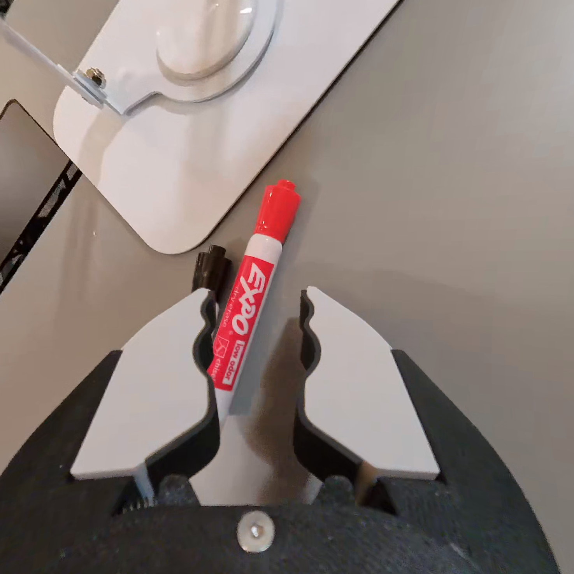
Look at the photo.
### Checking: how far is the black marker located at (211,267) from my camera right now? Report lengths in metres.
0.155

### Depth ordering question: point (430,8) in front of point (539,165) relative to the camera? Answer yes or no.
No.

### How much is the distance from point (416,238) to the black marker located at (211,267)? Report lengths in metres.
0.096

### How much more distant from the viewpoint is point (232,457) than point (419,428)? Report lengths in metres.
0.080

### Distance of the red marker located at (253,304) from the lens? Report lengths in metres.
0.147

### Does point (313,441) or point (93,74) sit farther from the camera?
point (93,74)

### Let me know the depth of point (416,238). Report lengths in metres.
0.148

